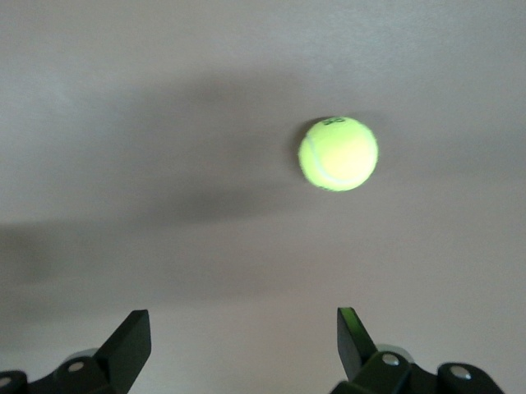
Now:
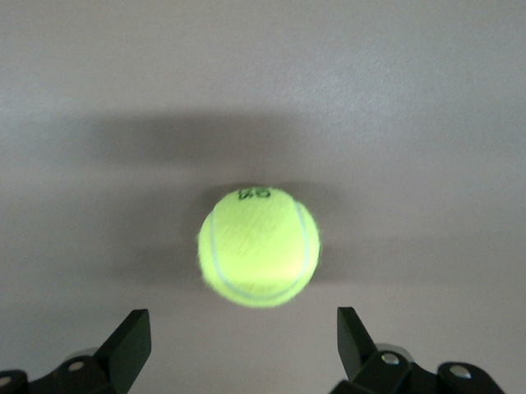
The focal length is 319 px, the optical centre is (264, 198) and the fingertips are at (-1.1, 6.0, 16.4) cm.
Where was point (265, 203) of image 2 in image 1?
[342, 125]
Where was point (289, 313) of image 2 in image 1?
[357, 198]
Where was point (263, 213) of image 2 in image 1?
[342, 131]
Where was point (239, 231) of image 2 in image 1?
[330, 143]
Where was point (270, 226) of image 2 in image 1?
[348, 138]
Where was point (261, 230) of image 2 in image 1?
[343, 140]
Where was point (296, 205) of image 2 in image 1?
[360, 125]
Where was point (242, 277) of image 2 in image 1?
[335, 169]
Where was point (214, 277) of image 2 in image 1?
[316, 173]
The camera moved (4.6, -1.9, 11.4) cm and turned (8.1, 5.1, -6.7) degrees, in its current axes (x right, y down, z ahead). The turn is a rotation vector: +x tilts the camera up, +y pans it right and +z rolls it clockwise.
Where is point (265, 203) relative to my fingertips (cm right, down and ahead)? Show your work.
In image 1: (342, 125)
Lens distortion: small
Corrected for the turn = (342, 125) rotated by (-8.1, -5.1, 6.7) degrees = (316, 180)
Shift in x = 316 - 265 = 51 px
Pixels from centre = 316 - 264 = 52 px
Depth = (focal length · move right - pixels from centre · move ahead) / shift = (319 · 4.6 - 52 · 11.4) / 51 = (1467.4 - 592.8) / 51 = 874.6 / 51 = 17.1 cm
Right of the camera = (x - centre x) · depth / focal length = (265 - 264) · 17.1 / 319 = 0.1 cm
Down from the camera = (y - centre y) · depth / focal length = (203 - 198) · 17.1 / 319 = 0.3 cm
From the fingertips = (right, down, depth) - fingertips = (0.1, 0.3, 17.1) - (-1.1, 6.0, 16.4) = (1.2, -5.7, 0.7) cm
Between the fingers? no
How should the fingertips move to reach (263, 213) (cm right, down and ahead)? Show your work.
In image 1: (342, 131)
Lens distortion: small
Corrected for the turn = (342, 131) rotated by (-8.1, -5.1, 6.7) degrees = (316, 185)
Shift in x = 316 - 263 = 53 px
Pixels from centre = 316 - 264 = 52 px
Depth = (focal length · move right - pixels from centre · move ahead) / shift = (319 · 4.6 - 52 · 11.4) / 53 = (1467.4 - 592.8) / 53 = 874.6 / 53 = 16.5 cm
Right of the camera = (x - centre x) · depth / focal length = (263 - 264) · 16.5 / 319 = -0.1 cm
Down from the camera = (y - centre y) · depth / focal length = (213 - 198) · 16.5 / 319 = 0.8 cm
From the fingertips = (right, down, depth) - fingertips = (-0.1, 0.8, 16.5) - (-1.1, 6.0, 16.4) = (1.0, -5.2, 0.1) cm
Between the fingers? no
